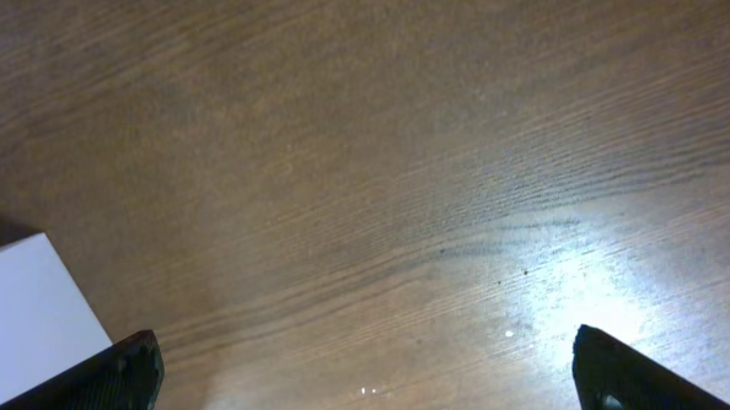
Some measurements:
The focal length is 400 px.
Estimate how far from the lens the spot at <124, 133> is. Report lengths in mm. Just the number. 224
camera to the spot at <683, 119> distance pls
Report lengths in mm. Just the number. 233
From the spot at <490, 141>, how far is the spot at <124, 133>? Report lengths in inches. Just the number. 8.3
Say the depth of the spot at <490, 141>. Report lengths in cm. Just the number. 23.3
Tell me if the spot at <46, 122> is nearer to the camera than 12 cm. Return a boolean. False
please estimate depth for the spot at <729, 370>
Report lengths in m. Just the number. 0.282
